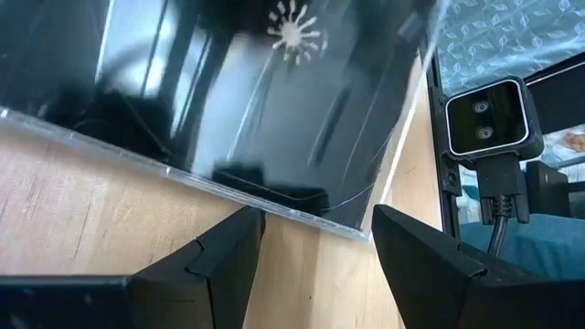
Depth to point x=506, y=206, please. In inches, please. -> Maybe 7.5 inches.
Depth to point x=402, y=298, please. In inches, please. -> Maybe 3.4 inches.
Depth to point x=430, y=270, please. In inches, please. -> Maybe 2.8 inches.
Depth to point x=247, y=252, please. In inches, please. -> Maybe 3.3 inches.
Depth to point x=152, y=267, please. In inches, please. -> Maybe 2.4 inches.
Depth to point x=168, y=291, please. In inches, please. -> Maybe 1.6 inches.
